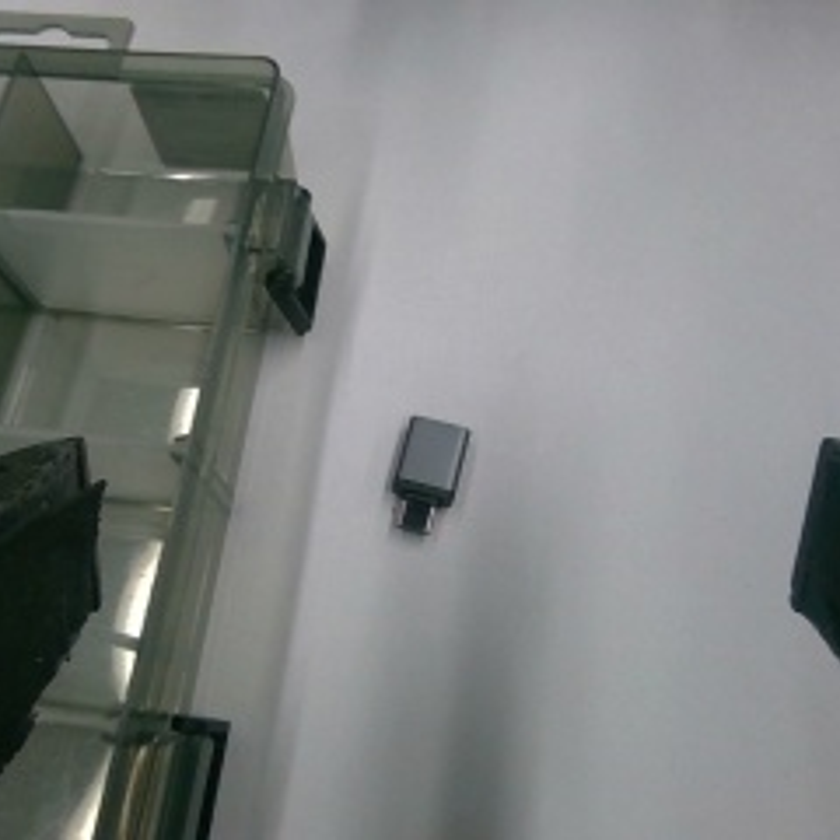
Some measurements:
Tell me the width of the small adapter at (432, 453) in the real world.
=> Around 0.013 meters.
how far away is the small adapter at (432, 453) from the camera in this shot
=> Around 0.175 meters.
